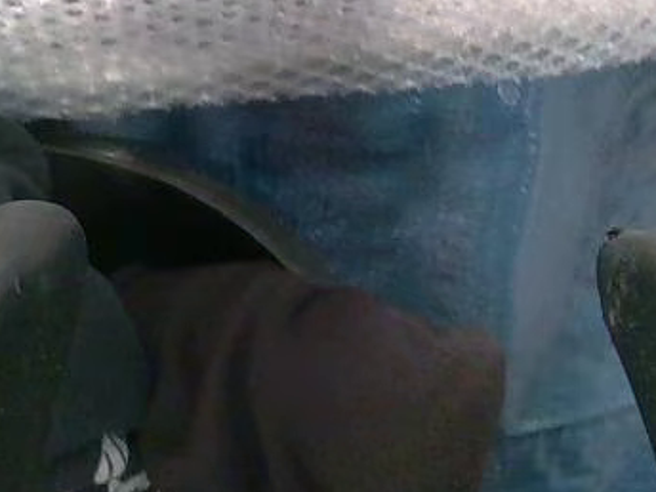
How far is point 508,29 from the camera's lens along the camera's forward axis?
0.750 ft

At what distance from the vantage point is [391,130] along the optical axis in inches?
10.76

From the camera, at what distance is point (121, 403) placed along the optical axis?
171 millimetres

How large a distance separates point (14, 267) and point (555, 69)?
8.51 inches

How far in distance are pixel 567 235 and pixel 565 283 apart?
27 millimetres

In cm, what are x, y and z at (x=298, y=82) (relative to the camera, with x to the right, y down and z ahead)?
(-0.9, -5.0, 23.5)

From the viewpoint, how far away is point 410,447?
153 mm

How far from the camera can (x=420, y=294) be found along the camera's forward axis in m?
0.334

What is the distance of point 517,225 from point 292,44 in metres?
0.139

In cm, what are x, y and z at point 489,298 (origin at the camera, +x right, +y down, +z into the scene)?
(6.8, 2.2, 34.0)

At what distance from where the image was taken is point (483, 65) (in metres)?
0.241

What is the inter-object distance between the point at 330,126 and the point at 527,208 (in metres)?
0.095

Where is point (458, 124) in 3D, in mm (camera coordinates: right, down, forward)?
(46, -43, 276)

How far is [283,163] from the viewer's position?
10.83 inches

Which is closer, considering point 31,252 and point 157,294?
point 31,252

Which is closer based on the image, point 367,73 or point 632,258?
point 632,258

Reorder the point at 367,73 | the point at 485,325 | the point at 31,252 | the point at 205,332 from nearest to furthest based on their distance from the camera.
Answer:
the point at 31,252
the point at 205,332
the point at 367,73
the point at 485,325

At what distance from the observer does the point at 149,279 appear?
0.215m

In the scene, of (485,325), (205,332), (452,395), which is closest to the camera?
(452,395)

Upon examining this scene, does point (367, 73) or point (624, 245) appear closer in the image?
point (624, 245)

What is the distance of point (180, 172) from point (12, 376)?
0.174 m

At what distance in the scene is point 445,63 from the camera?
238mm

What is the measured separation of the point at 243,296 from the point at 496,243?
0.161 metres
